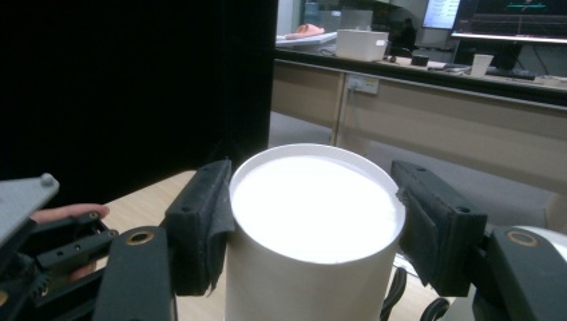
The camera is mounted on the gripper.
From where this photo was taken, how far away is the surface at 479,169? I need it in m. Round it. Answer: 1.4 m
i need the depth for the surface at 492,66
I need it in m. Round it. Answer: 1.6 m
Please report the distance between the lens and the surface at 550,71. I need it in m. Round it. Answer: 1.6 m
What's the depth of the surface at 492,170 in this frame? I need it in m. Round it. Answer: 1.4 m
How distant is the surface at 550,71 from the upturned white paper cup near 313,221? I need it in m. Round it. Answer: 2.2 m
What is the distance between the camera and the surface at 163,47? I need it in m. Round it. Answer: 1.1 m
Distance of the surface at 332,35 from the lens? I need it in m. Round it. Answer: 1.9 m
